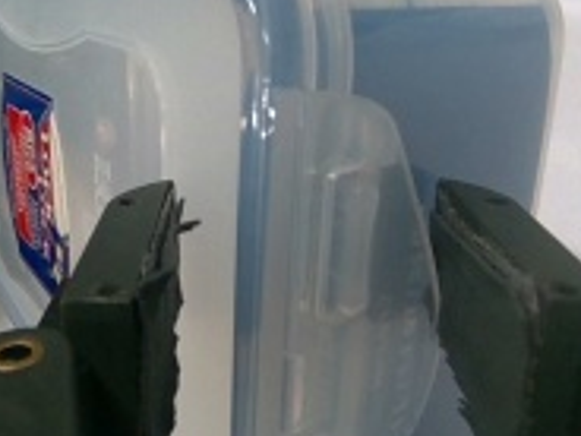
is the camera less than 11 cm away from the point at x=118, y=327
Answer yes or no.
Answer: Yes
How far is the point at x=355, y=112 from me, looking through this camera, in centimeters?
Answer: 8.6
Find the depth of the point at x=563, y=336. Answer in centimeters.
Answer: 7.1
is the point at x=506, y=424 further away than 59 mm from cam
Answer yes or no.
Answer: Yes
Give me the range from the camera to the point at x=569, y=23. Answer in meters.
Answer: 0.220
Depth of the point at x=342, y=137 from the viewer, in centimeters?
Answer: 8.5
